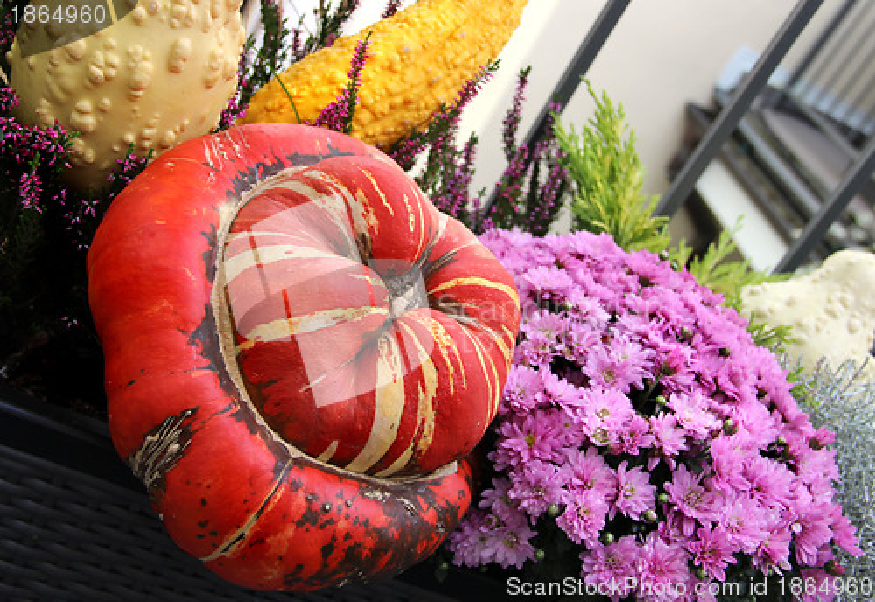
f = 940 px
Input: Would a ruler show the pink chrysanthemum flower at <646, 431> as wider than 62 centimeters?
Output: No
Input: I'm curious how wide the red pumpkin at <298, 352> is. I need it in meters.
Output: Approx. 0.208 meters
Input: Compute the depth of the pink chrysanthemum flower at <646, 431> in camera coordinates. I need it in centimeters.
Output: Approx. 51.3 centimeters
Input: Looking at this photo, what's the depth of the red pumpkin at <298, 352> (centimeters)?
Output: Approx. 40.8 centimeters
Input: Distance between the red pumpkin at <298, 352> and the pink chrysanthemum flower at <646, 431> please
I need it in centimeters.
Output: Approx. 20.9 centimeters
